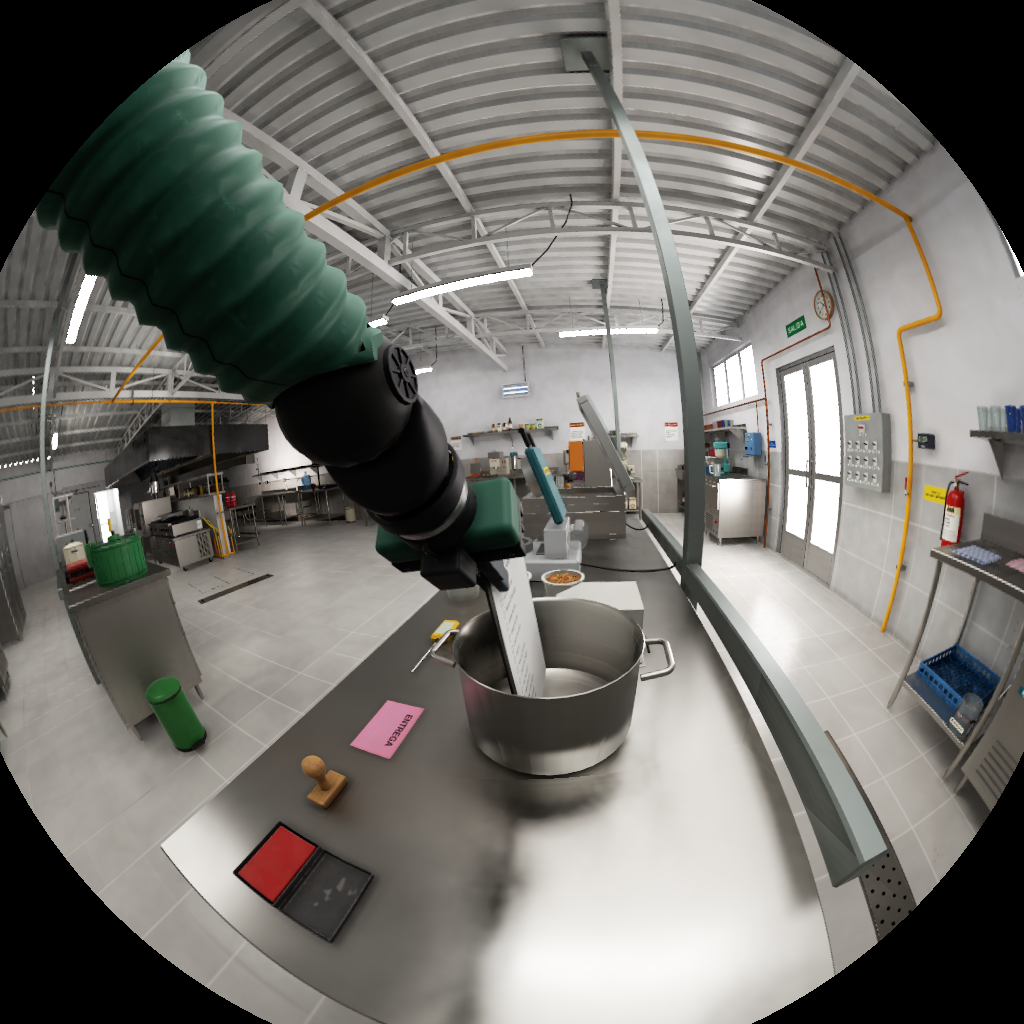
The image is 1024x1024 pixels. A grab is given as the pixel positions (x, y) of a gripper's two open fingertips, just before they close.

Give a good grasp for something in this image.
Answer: [[303, 790], [331, 760]]

